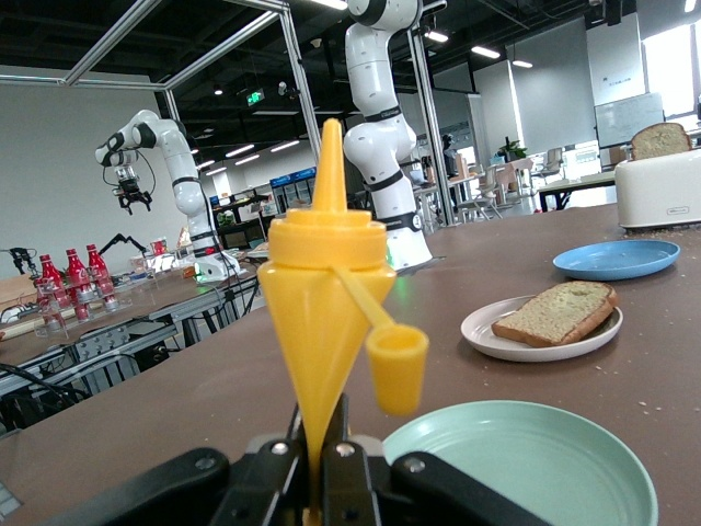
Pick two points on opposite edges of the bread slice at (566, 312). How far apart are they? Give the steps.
Real size ≈ 14.3 cm
Edge pixels: (519, 341), (610, 286)
Apparent size = sqrt((610 - 519)^2 + (341 - 286)^2) = 106 px
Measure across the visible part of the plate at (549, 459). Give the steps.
Real size ≈ 18.4 cm
Edge pixels: (424, 415), (657, 505)
Apparent size = sqrt((657 - 424)^2 + (505 - 415)^2) = 250 px
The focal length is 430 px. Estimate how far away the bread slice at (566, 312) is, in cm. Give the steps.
Depth = focal length * real size / apparent size = 430 * 14.3 / 106 = 58.0 cm
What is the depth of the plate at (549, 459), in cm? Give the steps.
Depth = focal length * real size / apparent size = 430 * 18.4 / 250 = 31.6 cm
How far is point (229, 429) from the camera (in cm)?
51.0
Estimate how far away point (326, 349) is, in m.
0.13
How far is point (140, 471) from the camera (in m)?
0.46
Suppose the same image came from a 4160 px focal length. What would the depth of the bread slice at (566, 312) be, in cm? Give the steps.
Depth = focal length * real size / apparent size = 4160 * 14.3 / 106 = 561.2 cm
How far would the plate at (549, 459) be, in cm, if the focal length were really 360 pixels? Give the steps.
Depth = focal length * real size / apparent size = 360 * 18.4 / 250 = 26.5 cm
